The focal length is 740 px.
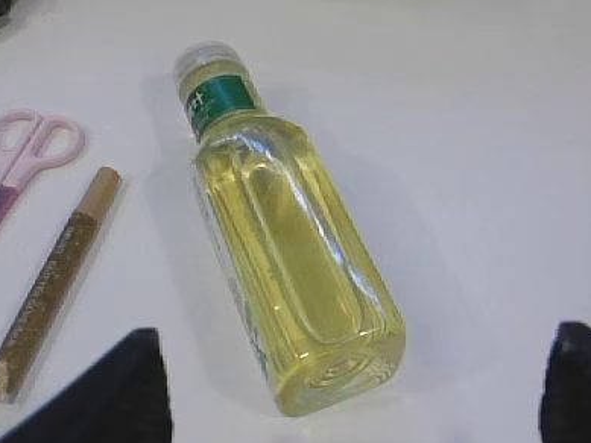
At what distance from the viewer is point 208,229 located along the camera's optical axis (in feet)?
1.298

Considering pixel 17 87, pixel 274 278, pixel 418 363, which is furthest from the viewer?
pixel 17 87

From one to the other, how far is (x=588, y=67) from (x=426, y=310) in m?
0.213

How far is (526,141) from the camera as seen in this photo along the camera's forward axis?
431 mm

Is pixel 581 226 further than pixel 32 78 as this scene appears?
No

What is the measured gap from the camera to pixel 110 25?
19.36 inches

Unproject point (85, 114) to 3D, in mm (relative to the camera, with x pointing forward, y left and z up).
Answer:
(447, 122, 63)

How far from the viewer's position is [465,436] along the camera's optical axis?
1.092 ft

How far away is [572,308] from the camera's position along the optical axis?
0.368m

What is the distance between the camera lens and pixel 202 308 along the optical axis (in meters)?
0.372

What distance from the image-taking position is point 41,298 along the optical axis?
36.5 centimetres

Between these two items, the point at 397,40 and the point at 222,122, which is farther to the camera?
the point at 397,40

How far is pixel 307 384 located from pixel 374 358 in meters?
0.030

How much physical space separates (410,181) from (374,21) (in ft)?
0.451

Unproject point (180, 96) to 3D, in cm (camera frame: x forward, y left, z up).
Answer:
(41.4, 6.3, 6.9)

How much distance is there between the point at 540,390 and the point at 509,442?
0.098 ft

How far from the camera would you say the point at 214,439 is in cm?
33.6

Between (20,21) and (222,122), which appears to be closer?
(222,122)

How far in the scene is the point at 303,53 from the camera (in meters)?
0.476

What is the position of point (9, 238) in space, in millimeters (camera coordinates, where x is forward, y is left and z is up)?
(397, 145, -8)

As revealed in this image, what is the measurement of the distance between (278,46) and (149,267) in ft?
0.581

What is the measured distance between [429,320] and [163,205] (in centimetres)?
15.4

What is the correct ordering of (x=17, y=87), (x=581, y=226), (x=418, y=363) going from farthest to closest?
(x=17, y=87), (x=581, y=226), (x=418, y=363)
